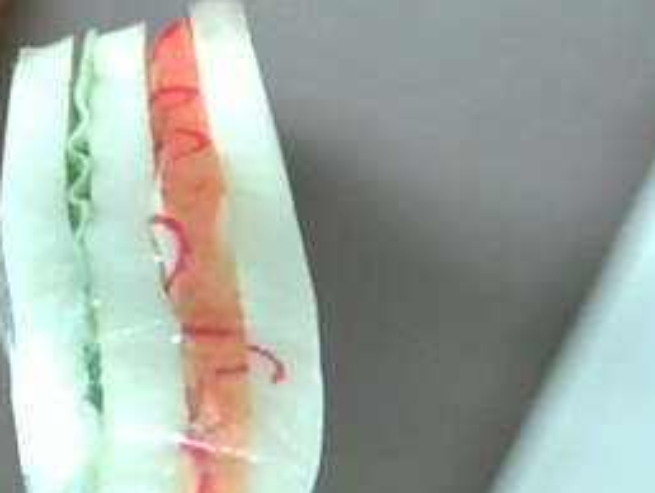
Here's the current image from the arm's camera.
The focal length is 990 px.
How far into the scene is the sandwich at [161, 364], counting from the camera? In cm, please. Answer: About 13.2 centimeters from the camera.
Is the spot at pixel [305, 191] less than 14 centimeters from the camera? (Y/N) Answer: N.
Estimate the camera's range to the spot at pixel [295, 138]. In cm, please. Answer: Somewhere near 35.1 centimeters.
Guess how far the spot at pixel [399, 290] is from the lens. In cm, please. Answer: I'd estimate 36.2 centimeters.
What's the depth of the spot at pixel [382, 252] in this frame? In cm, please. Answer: Close to 35.9 centimeters.
